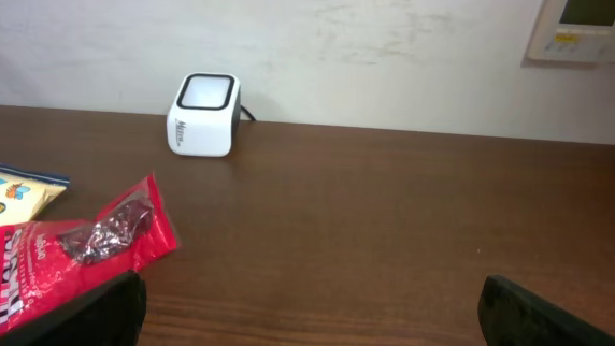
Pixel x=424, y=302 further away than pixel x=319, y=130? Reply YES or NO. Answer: NO
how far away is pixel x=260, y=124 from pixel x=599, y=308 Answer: about 507 mm
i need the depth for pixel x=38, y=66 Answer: about 594 mm
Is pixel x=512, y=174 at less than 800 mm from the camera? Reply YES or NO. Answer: YES
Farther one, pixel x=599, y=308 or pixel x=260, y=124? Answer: pixel x=260, y=124
